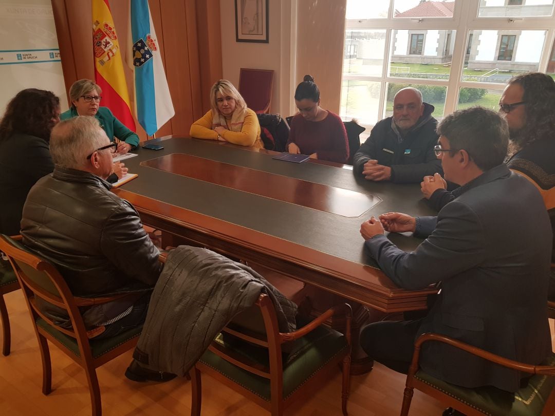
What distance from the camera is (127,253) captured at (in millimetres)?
1455

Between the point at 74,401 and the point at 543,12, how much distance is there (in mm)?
4554

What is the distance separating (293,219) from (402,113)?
3.33 feet

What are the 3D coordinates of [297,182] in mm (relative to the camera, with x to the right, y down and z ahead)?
(108, -139, 2221)

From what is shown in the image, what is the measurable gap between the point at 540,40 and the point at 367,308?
3277mm

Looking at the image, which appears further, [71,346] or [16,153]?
[16,153]

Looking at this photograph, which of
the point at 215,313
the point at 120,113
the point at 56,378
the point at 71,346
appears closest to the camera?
the point at 215,313

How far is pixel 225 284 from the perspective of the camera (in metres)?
1.12

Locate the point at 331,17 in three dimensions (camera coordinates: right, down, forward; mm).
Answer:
(575, -2045, 4363)

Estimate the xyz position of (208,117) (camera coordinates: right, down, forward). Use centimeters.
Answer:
(-55, -72, 324)

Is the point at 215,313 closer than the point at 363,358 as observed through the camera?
Yes

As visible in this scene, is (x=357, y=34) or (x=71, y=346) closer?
(x=71, y=346)

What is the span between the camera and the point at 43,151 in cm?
210

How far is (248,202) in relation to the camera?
6.43ft

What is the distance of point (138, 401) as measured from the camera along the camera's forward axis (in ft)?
5.92

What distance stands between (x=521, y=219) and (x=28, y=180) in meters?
2.18

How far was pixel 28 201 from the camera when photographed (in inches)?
59.6

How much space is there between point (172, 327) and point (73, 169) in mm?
696

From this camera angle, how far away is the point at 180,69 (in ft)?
16.1

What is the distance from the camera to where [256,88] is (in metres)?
4.93

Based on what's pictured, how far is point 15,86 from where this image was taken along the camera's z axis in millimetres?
3387

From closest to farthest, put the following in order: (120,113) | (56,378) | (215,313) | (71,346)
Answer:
(215,313) < (71,346) < (56,378) < (120,113)

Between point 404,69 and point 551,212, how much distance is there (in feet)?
10.1
